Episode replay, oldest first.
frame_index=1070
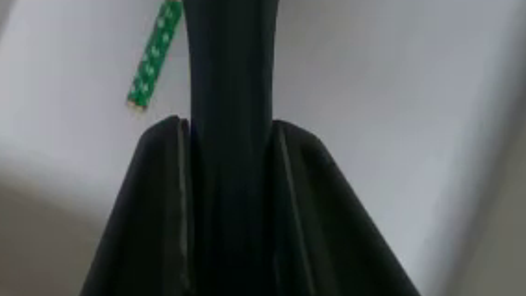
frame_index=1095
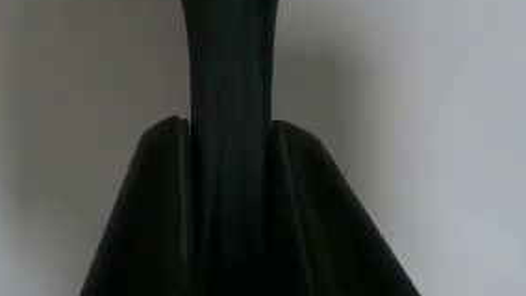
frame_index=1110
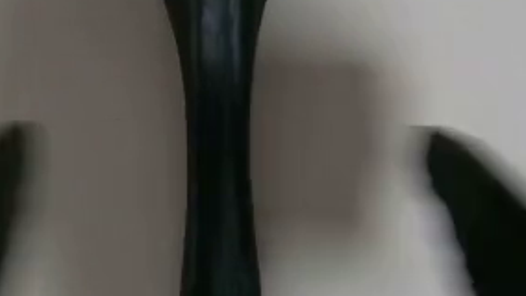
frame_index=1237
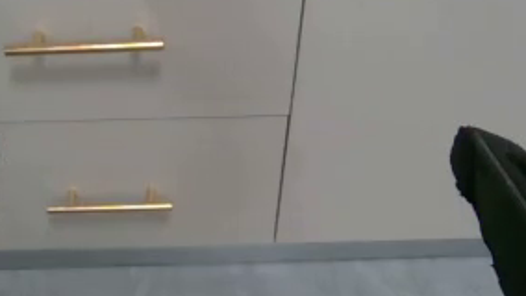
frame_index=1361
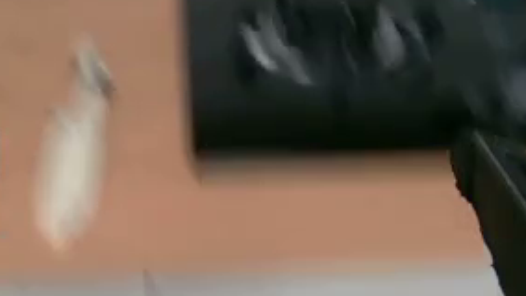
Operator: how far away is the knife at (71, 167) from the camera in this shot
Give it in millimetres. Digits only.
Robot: 494
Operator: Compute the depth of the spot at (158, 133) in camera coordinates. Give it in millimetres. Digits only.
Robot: 553
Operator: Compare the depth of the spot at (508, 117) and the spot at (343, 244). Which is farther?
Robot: spot at (508, 117)
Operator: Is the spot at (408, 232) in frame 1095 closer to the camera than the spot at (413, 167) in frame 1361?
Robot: Yes.
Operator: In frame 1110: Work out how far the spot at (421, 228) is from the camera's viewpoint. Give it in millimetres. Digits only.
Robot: 185
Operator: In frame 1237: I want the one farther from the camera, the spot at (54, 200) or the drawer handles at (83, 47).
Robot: spot at (54, 200)
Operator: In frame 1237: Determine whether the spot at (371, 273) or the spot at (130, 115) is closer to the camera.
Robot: spot at (130, 115)
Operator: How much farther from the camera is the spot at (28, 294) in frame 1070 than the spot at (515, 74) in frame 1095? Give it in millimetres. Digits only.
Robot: 197
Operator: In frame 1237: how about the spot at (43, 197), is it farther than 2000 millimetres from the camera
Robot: No.
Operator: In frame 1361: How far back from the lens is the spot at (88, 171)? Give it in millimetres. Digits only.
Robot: 495
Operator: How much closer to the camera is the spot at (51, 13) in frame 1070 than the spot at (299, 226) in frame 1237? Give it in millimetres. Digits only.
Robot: 434
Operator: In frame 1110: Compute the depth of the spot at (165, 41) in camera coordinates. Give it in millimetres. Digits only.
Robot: 173
